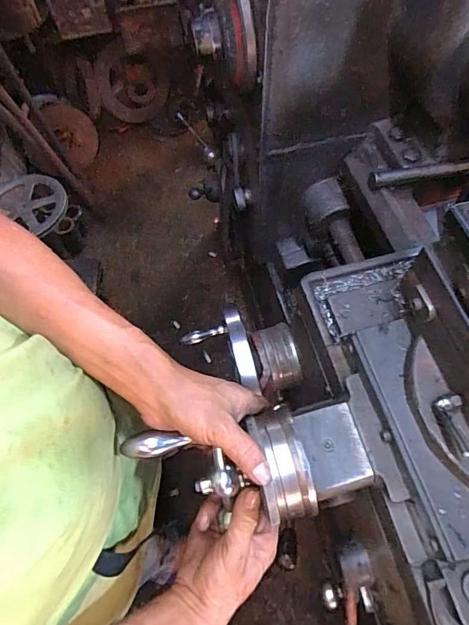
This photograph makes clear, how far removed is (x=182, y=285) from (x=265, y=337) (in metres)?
0.973

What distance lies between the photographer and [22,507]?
28.2 cm

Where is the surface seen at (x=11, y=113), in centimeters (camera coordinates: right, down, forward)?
(-75.7, -68.0, 132.1)

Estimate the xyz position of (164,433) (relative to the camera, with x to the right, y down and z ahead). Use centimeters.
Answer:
(-6.2, 10.4, 39.0)

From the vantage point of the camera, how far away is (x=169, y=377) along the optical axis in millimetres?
365

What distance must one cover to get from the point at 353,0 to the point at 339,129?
0.647ft

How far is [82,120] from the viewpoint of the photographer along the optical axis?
161.5 centimetres

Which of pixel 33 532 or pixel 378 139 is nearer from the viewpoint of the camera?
pixel 33 532

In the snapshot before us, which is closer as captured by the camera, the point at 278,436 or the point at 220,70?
the point at 278,436

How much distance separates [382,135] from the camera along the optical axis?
2.061ft

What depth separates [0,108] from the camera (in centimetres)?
130.2

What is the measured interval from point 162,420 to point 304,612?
1.002 metres

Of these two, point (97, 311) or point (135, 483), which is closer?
point (97, 311)

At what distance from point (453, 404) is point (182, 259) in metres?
1.321

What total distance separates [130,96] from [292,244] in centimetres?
133.2

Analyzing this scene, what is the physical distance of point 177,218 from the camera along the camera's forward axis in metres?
1.643

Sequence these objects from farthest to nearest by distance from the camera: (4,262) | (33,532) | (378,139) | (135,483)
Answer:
(378,139) > (135,483) > (4,262) > (33,532)

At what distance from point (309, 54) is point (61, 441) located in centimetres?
50.1

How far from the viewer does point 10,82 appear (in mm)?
1251

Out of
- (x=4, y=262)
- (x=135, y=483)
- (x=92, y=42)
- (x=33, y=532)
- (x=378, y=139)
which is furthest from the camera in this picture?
(x=92, y=42)

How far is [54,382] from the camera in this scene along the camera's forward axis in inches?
13.23

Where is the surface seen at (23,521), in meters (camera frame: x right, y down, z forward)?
(-0.132, 0.127, 0.282)

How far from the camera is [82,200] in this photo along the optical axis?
160.6 cm
